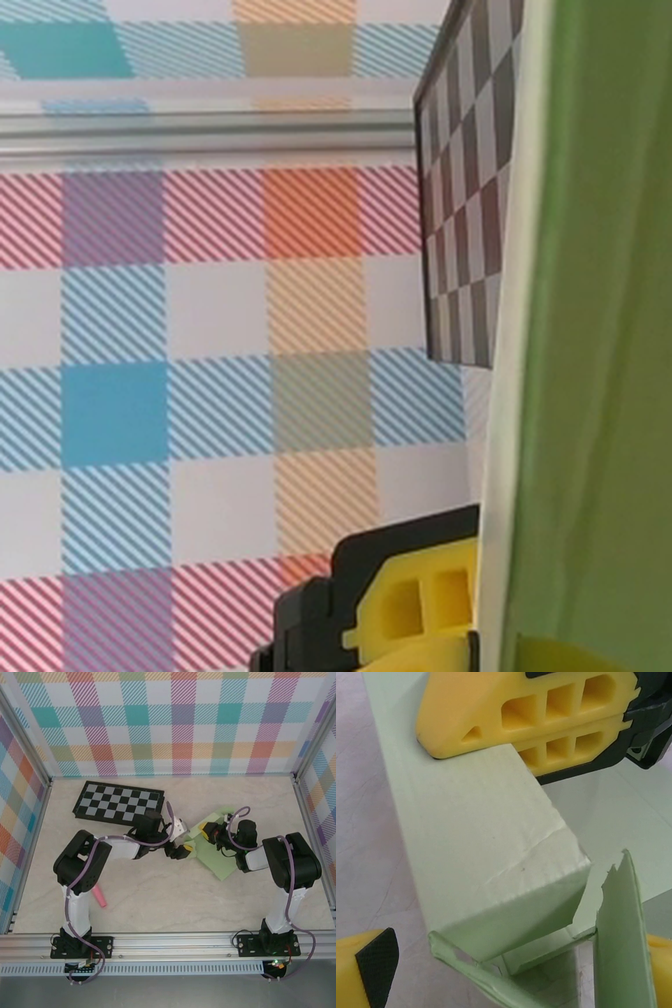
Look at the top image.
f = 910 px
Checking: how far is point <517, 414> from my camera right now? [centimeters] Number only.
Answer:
7.3
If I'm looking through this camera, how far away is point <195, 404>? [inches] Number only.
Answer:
32.0
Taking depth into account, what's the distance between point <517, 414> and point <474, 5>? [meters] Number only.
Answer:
0.355
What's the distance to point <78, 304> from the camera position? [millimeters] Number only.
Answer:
831
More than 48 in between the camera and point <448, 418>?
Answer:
No
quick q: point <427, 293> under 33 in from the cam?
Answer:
Yes
